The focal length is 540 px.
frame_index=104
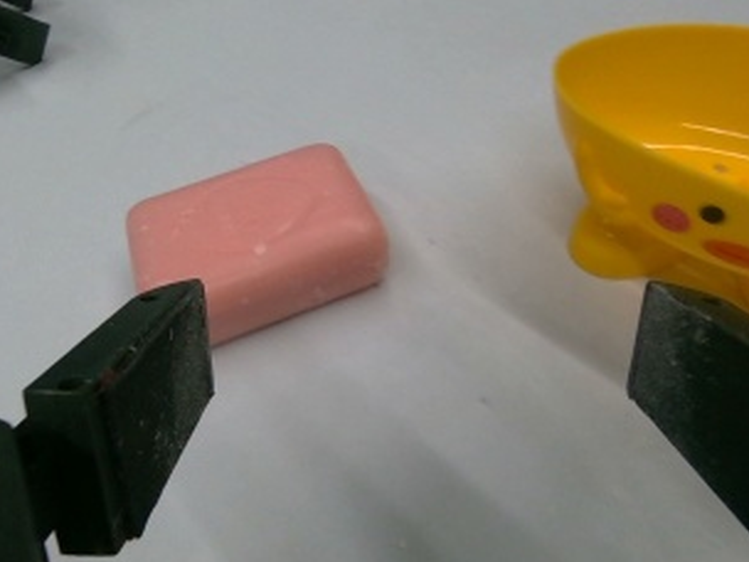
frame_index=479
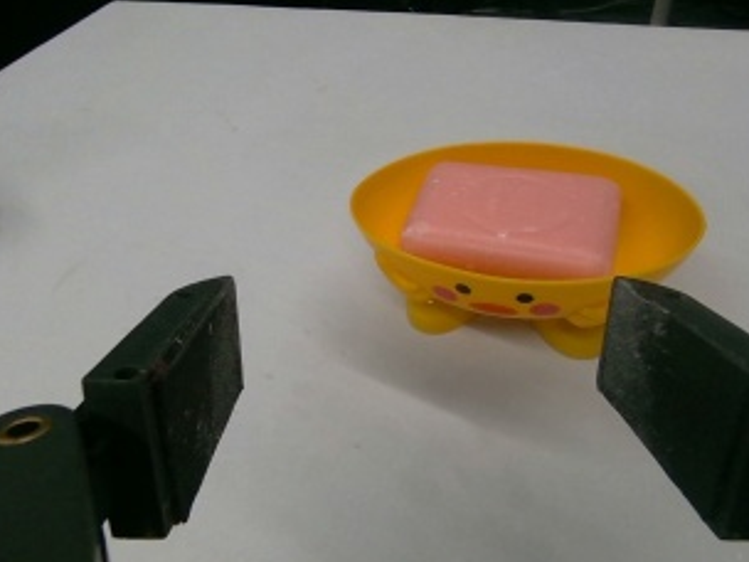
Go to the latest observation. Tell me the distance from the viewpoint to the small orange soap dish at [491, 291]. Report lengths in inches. 7.2 in
